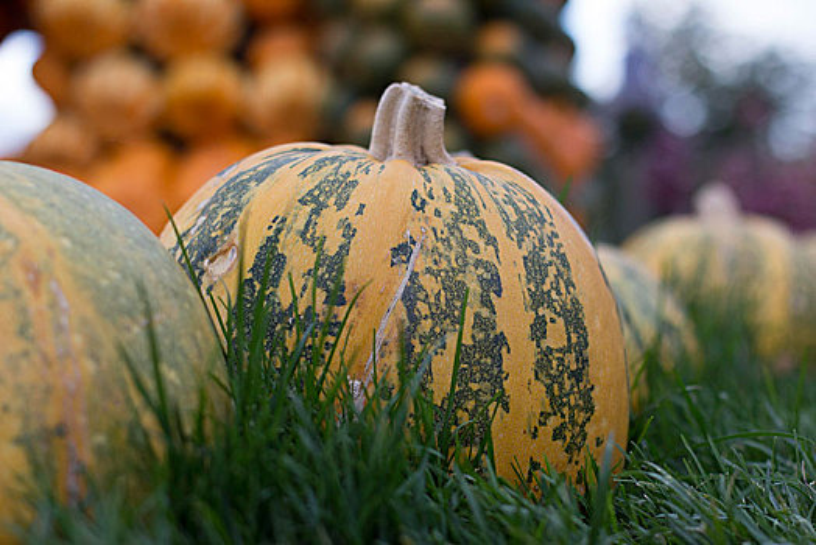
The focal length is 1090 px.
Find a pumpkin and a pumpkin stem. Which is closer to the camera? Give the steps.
Pumpkin: at (429, 276), depth ≈ 55.1 cm
Pumpkin stem: at (410, 126), depth ≈ 62.6 cm
Compare the depths: 55.1 < 62.6
Answer: pumpkin
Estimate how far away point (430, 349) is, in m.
0.537
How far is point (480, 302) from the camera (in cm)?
55.6
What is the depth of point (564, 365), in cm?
56.8
